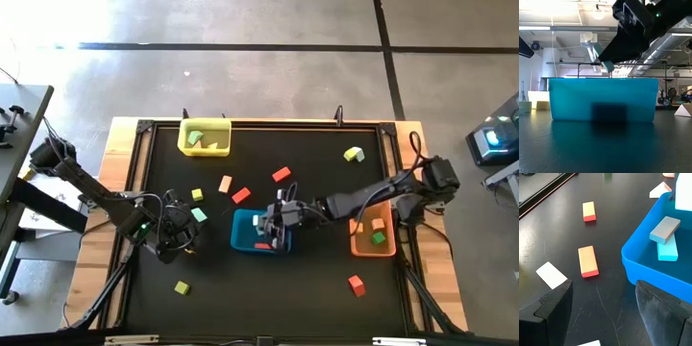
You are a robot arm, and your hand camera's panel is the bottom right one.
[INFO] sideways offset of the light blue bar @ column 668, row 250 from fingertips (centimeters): right by 12
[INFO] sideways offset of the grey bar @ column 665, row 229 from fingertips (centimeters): right by 12
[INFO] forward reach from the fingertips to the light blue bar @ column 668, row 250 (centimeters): 15
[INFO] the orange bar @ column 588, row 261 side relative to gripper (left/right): left
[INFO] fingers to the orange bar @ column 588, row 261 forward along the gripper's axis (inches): 6
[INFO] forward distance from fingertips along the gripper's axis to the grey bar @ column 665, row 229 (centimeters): 17
